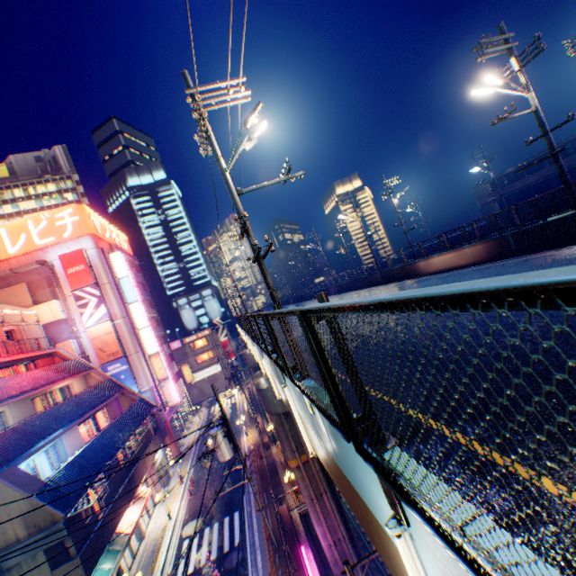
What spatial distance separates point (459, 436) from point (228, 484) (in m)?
27.0

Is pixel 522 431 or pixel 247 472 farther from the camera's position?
pixel 247 472

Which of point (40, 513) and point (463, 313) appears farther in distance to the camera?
point (40, 513)

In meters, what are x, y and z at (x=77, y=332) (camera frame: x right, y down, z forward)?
(-23.42, 4.96, 32.09)

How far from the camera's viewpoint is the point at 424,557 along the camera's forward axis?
2.14 m

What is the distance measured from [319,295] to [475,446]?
328 centimetres

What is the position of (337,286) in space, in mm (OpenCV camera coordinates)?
(6903, -190, 40531)

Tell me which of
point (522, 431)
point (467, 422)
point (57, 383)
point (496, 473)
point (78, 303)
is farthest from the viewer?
point (78, 303)

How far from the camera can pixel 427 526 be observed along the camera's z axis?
1.39 meters

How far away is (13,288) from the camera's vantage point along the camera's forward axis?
31406 mm

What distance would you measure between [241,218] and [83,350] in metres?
32.8

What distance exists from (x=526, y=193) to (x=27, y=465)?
5772 cm

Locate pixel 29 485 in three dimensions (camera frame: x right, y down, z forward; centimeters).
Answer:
(-1271, 970, 1415)

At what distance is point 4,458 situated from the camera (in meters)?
14.6

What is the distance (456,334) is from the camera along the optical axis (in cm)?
784

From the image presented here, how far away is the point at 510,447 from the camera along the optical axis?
350cm

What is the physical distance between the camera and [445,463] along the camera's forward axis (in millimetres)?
3666

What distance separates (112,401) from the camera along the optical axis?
28703 mm

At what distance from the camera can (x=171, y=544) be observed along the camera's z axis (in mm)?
20547

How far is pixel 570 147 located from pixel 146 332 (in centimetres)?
5509

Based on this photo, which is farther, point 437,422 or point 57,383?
point 57,383

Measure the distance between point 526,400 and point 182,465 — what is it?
119 ft

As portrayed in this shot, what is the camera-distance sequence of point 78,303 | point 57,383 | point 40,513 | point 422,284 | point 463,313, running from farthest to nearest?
point 78,303, point 57,383, point 422,284, point 40,513, point 463,313
